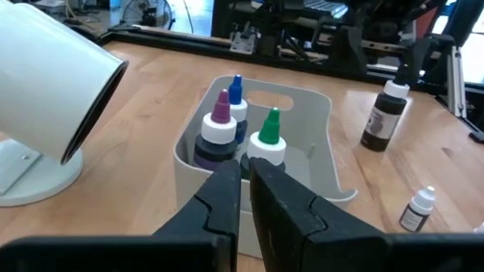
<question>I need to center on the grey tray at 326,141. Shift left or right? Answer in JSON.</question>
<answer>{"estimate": "right"}</answer>
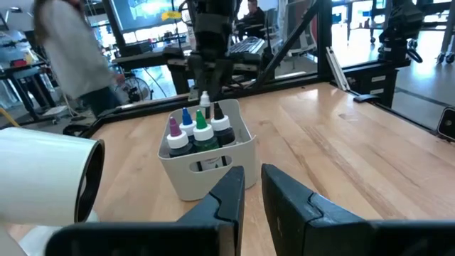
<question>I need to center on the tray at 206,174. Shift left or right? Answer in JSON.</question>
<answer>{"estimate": "left"}</answer>
